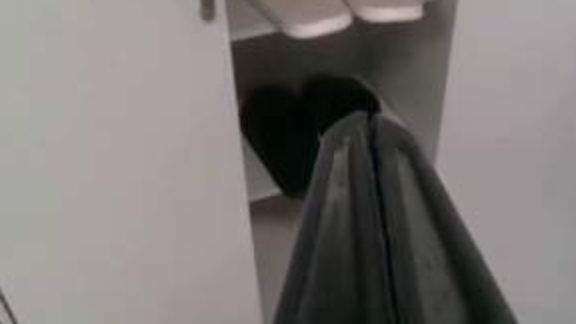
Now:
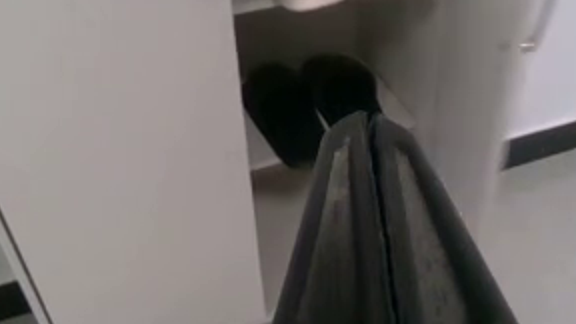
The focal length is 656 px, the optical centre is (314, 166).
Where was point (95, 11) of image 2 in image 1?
[81, 43]
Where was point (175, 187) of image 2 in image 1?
[169, 223]
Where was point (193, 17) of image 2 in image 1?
[187, 47]
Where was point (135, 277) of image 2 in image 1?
[127, 316]
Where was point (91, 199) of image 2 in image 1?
[79, 238]
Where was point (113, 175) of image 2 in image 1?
[102, 213]
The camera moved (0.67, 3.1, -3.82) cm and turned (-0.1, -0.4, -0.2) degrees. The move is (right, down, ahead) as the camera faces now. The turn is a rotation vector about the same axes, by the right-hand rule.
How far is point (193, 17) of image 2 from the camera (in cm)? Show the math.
In image 1: (187, 47)
Lens distortion: small
With the camera's turn undone = (187, 47) rotated by (0.1, 0.4, 0.2) degrees = (192, 46)
Shift in y = 46 - 17 = 29 px
Pixels from centre = 46 - 166 = -120 px
Depth = (focal length * move down - pixels from centre * move ahead) / shift = (656 * 3.1 - (-120) * (-3.82)) / 29 = (2033.6 - 458.4) / 29 = 1575.2 / 29 = 54.3 cm
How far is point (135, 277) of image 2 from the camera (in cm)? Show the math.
In image 1: (127, 316)
Lens distortion: small
With the camera's turn undone = (127, 316) rotated by (0.1, 0.4, 0.2) degrees = (131, 314)
Shift in y = 314 - 277 = 37 px
Pixels from centre = 314 - 166 = 148 px
Depth = (focal length * move down - pixels from centre * move ahead) / shift = (656 * 3.1 - 148 * (-3.82)) / 37 = (2033.6 - (-565.36)) / 37 = 2598.96 / 37 = 70.2 cm
